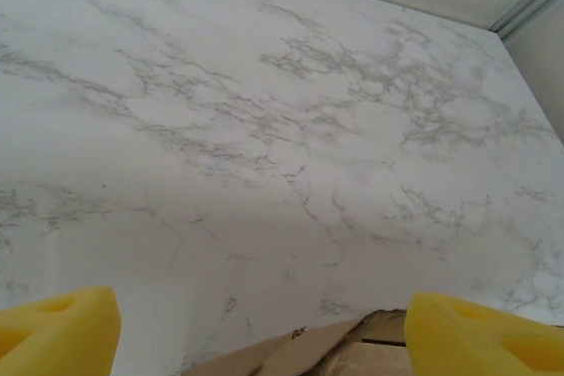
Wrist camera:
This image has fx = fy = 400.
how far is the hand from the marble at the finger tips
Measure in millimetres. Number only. 292
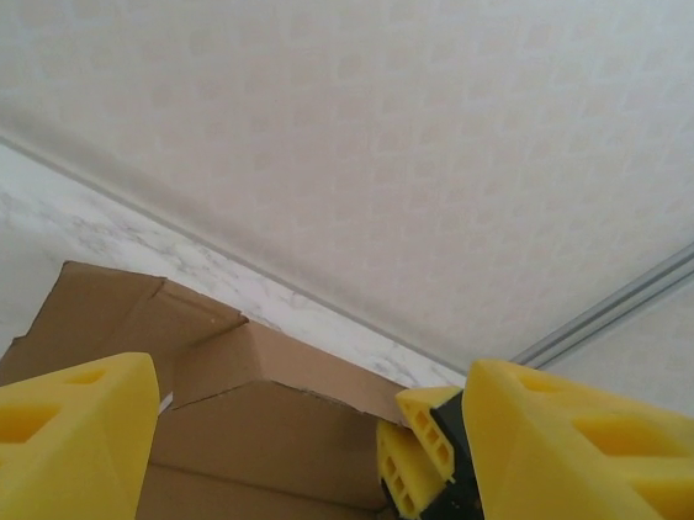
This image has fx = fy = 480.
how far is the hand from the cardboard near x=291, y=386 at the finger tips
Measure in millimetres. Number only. 179
